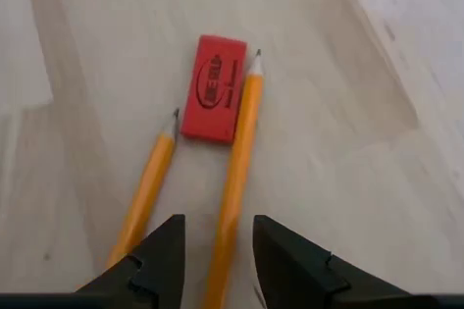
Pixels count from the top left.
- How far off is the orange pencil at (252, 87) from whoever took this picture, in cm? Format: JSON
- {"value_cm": 12.0}
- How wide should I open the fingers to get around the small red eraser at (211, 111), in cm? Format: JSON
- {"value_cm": 1.9}
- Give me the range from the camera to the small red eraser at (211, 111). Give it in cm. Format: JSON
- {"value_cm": 11.6}
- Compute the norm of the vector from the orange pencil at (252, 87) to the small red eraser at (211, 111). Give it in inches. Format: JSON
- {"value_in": 0.7}
